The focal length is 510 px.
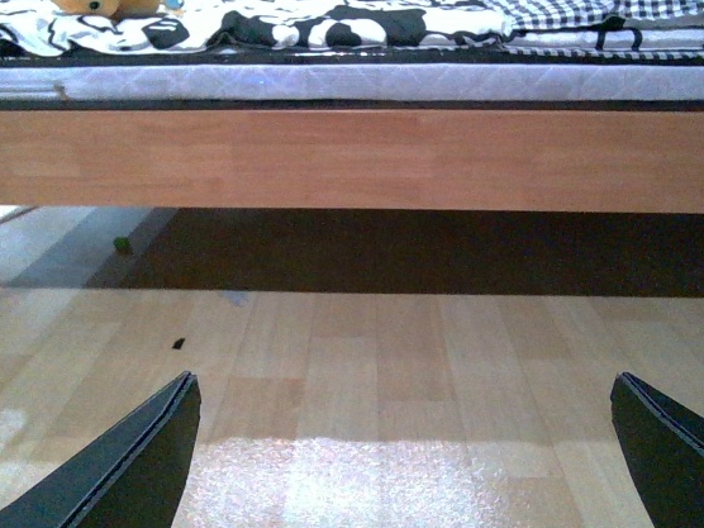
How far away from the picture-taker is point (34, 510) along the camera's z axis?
0.065 metres

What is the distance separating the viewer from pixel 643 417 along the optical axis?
0.291 ft

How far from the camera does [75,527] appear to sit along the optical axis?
0.210 ft

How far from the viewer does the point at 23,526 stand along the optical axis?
2.48 inches

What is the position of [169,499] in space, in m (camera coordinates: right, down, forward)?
(-0.032, 0.042, 0.088)

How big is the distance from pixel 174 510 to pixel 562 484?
0.735m

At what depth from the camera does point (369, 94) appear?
0.831 metres

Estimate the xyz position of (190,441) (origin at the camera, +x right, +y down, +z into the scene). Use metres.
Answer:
(-0.031, 0.034, 0.097)

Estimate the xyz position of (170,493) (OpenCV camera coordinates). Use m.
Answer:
(-0.032, 0.041, 0.088)

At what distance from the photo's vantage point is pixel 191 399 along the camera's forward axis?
0.321 feet

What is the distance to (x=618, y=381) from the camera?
0.099 meters

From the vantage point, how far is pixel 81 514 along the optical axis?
0.215 feet

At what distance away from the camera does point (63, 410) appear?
84.1 cm
